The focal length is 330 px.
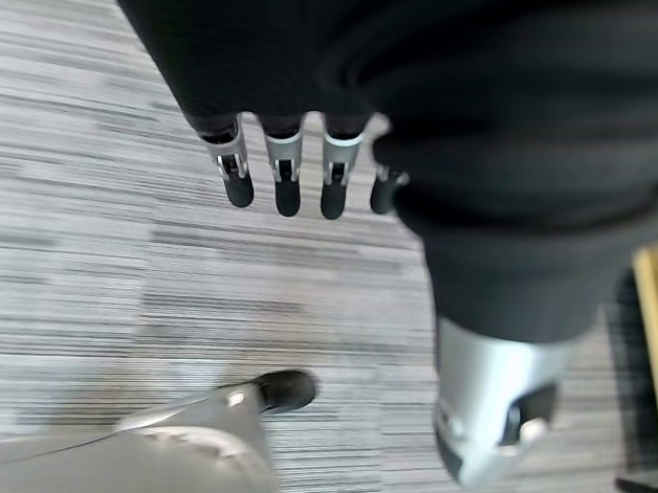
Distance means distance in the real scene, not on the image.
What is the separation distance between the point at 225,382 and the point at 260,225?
0.278 metres

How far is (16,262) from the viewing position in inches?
20.08

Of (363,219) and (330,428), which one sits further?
(363,219)

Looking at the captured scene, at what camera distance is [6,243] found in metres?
0.513

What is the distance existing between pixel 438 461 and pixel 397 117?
2.308ft

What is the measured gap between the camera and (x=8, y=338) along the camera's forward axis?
484 millimetres

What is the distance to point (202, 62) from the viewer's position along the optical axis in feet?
0.224

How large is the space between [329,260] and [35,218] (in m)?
0.483

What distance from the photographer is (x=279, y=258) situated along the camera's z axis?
60.0 cm

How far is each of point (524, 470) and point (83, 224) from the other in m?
0.941

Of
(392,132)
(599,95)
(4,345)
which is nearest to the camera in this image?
(599,95)

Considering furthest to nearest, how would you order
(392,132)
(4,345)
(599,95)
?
(4,345) → (392,132) → (599,95)

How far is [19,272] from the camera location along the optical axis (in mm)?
508

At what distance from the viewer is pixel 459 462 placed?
0.321 feet

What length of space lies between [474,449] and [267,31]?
4.42 inches

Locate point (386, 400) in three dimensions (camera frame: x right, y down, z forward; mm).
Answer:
(105, 287, 587)

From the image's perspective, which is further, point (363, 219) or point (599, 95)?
point (363, 219)

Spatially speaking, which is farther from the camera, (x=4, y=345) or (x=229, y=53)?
(x=4, y=345)

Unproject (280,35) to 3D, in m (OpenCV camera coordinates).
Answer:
(-0.009, -0.037, 0.060)

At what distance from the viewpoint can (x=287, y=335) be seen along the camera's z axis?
1.878 ft

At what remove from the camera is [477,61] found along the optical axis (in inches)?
1.93

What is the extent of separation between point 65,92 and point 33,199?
0.199 metres

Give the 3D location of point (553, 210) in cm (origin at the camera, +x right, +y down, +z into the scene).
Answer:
(3.8, -0.6, 5.5)
